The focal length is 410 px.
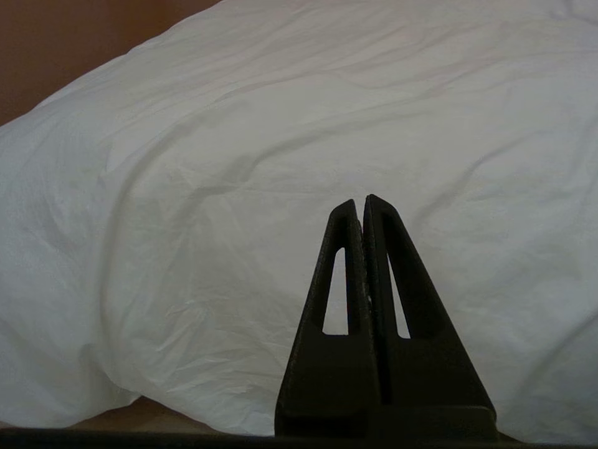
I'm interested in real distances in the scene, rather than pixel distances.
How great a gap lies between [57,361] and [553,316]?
0.588 m

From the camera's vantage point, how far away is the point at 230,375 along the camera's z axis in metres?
0.544

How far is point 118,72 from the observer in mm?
759

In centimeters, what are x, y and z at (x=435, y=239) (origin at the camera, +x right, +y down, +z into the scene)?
(14.2, 1.5, 41.3)

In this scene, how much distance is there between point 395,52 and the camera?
622 mm

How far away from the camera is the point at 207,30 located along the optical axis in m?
0.957

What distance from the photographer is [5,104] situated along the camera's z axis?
1491mm

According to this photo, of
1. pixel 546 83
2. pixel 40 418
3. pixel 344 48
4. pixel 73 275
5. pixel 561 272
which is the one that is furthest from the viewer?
pixel 344 48

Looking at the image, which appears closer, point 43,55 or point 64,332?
point 64,332

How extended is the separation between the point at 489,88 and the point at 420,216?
0.604ft

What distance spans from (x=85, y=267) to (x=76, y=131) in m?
0.180

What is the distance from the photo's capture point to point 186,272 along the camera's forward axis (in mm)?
495

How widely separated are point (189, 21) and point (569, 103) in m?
0.922

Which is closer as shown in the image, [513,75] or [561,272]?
[561,272]

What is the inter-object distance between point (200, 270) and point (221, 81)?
0.293m

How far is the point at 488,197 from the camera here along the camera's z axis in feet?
1.334

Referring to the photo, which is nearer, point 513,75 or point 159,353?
point 513,75

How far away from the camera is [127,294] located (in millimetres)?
510

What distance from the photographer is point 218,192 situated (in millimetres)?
467

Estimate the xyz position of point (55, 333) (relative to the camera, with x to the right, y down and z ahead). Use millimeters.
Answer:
(-304, 136, 522)

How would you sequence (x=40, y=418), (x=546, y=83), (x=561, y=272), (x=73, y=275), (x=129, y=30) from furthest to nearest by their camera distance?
(x=129, y=30) → (x=40, y=418) → (x=73, y=275) → (x=546, y=83) → (x=561, y=272)

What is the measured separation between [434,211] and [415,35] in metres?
0.432

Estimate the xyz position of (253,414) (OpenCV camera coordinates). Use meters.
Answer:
(-0.063, 0.263, 0.562)
